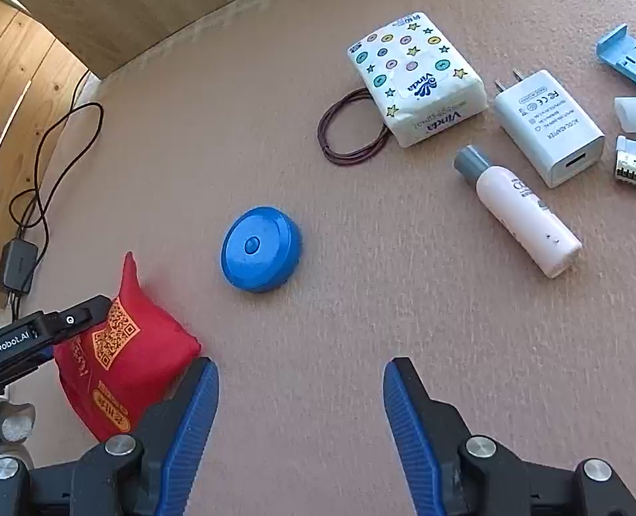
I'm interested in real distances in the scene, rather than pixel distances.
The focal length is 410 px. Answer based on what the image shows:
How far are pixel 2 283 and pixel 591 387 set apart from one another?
1.811 ft

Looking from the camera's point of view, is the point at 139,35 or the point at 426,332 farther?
the point at 139,35

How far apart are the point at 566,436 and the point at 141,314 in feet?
0.796

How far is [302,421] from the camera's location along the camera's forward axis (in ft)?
0.636

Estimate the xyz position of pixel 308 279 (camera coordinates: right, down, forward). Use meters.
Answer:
(-0.005, 0.011, 0.219)

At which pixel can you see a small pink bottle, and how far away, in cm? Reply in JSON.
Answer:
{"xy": [519, 213], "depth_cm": 15.5}

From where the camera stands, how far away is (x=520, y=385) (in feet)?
0.492

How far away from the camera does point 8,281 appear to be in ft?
1.281

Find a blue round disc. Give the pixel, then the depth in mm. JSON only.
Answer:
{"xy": [260, 249], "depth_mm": 224}

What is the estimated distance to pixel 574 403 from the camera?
5.34 inches

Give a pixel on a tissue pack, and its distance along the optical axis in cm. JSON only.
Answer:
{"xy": [417, 77], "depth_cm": 18.9}

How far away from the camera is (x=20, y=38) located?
1.491ft

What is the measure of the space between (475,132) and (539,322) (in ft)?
0.335

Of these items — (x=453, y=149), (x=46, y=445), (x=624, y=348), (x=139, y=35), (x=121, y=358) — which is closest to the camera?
(x=624, y=348)

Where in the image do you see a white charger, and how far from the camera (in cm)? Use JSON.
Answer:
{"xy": [550, 127], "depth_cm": 15.3}

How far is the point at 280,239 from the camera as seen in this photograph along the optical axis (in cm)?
22.1

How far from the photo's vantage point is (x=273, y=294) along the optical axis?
227 millimetres

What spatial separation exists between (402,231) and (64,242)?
1.237 feet

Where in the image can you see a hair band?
(354, 127)

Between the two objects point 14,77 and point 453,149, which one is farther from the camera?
point 14,77

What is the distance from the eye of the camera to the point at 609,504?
55 mm

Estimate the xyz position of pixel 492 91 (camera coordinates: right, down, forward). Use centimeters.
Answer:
(9.6, -9.1, 19.7)
